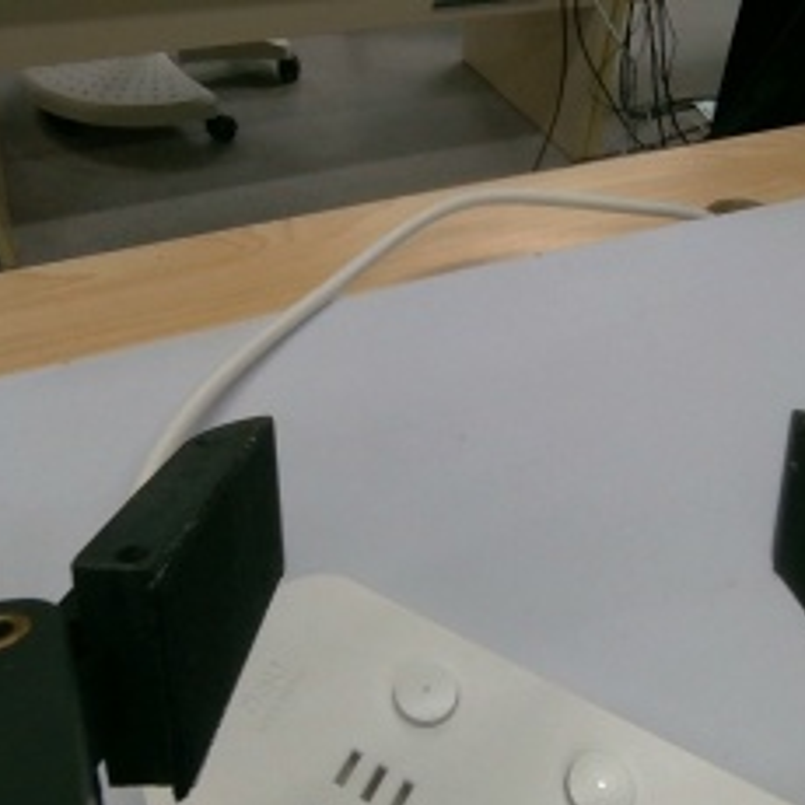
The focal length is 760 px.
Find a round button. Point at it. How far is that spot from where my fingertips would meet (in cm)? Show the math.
Where the fingertips would meet: at (513, 470), depth: about 11.4 cm
Round button: at (600, 778), depth: about 15.9 cm
Ahead = object depth - fingertip depth = 15.9 - 11.4 = 4.5 cm
Right of the fingertips: about 2.2 cm
Down from the fingertips: about 6.8 cm
Straight-line distance = sqrt(ahead^2 + right^2 + down^2) = sqrt(4.5^2 + 2.2^2 + 6.8^2) = 8.4 cm
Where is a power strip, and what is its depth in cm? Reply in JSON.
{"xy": [393, 736], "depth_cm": 16.3}
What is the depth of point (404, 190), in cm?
150.2
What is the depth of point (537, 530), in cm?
23.9
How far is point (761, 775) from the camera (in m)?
0.193
